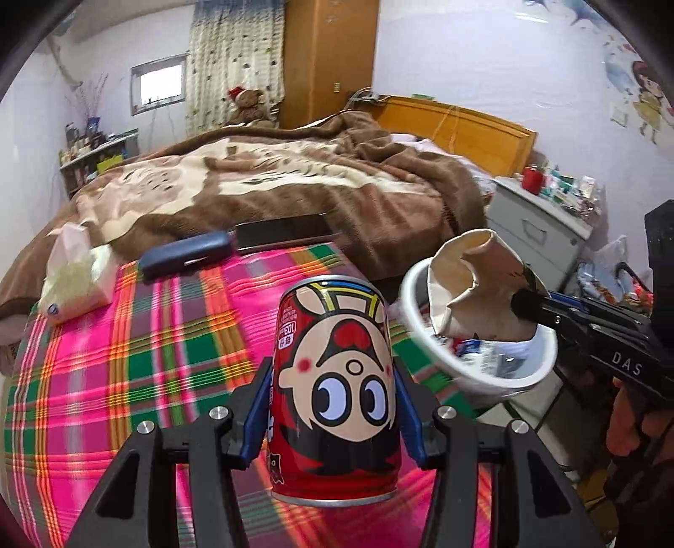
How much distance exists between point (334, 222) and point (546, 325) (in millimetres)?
561

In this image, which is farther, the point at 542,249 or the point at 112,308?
the point at 542,249

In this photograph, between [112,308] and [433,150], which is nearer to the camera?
[112,308]

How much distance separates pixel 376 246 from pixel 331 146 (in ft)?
2.662

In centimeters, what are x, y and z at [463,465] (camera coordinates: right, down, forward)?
(3.4, 4.5, 5.3)

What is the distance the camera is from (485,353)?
276mm

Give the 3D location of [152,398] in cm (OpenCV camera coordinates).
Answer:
(-17.3, 9.7, 18.7)

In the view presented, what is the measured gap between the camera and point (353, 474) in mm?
69

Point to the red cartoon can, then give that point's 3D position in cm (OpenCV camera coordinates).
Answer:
(334, 393), at (0.0, 3.2, 8.1)

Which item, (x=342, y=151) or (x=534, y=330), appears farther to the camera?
(x=342, y=151)

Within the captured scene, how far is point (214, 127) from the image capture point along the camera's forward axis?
1.882 metres

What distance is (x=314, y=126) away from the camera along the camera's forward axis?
4.666 ft

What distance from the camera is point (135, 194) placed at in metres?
0.695

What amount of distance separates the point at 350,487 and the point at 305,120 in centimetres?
218.0

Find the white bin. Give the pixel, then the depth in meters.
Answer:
(522, 380), 0.220 meters

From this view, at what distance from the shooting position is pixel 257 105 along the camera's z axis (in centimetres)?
186.7

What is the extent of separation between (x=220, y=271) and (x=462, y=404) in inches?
12.90

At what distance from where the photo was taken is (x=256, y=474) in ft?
0.517

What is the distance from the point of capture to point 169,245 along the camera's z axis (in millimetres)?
323
